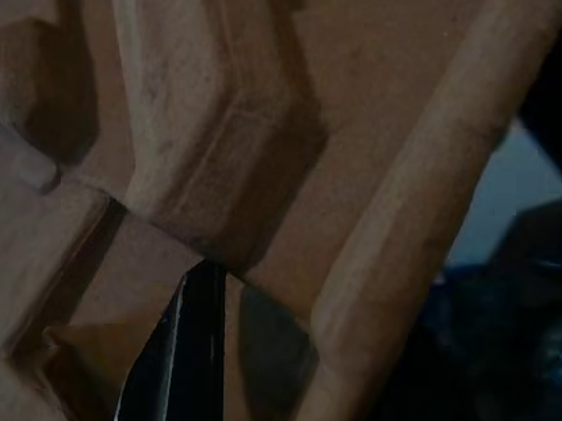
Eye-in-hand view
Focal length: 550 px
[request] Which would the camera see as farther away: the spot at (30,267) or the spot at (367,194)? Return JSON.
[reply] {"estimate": "spot at (30,267)"}
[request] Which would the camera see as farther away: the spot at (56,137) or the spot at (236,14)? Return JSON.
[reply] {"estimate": "spot at (56,137)"}
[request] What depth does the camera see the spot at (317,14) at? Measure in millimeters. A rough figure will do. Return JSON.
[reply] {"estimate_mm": 97}
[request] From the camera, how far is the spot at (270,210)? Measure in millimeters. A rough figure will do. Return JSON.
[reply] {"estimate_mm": 95}
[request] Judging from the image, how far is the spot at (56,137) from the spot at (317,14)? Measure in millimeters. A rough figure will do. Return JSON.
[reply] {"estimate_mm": 61}
